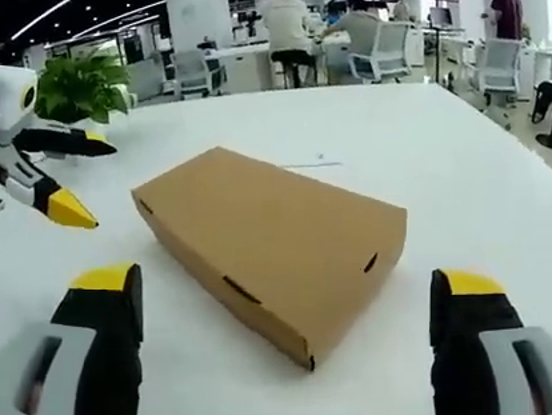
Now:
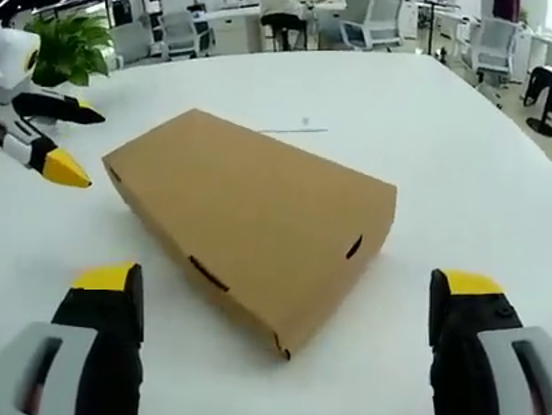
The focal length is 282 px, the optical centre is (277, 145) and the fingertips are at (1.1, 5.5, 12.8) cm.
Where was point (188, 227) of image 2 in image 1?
[222, 252]
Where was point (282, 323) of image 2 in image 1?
[312, 331]
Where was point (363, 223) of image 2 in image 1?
[377, 242]
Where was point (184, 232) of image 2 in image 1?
[217, 255]
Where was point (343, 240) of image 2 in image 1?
[359, 258]
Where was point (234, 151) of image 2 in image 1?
[258, 185]
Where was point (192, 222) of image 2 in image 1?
[225, 247]
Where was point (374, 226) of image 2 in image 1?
[387, 244]
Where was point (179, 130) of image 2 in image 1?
[204, 166]
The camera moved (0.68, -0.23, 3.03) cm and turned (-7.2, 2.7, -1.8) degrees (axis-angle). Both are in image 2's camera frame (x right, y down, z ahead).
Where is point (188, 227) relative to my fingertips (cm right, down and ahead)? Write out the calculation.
Match in image 1: (222, 252)
Lens distortion: small
With the camera's turn undone = (222, 252) rotated by (7.2, -2.7, 1.8) degrees = (208, 212)
Shift in x = 208 - 188 = 20 px
Pixels from centre = 208 - 277 = -69 px
Depth = (focal length * move right - pixels from centre * move ahead) / shift = (282 * 0.68 - (-69) * 3.03) / 20 = (191.76 - (-209.07)) / 20 = 400.83 / 20 = 20.0 cm
Right of the camera ~ -6.8 cm
Down from the camera ~ 6.2 cm
From the fingertips = (right, down, depth) - fingertips = (-6.8, 6.2, 20.0) - (1.1, 5.5, 12.8) = (-7.9, 0.7, 7.2) cm
Would the fingertips close on that exact spot? no
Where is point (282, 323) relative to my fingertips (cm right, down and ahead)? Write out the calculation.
Match in image 1: (312, 331)
Lens distortion: too large to triangulate
Estimated depth ~ 13.3 cm
Right of the camera ~ 0.2 cm
Down from the camera ~ 9.8 cm
From the fingertips = (right, down, depth) - fingertips = (0.2, 9.8, 13.3) - (1.1, 5.5, 12.8) = (-0.9, 4.3, 0.5) cm
Would the fingertips close on that exact spot? no
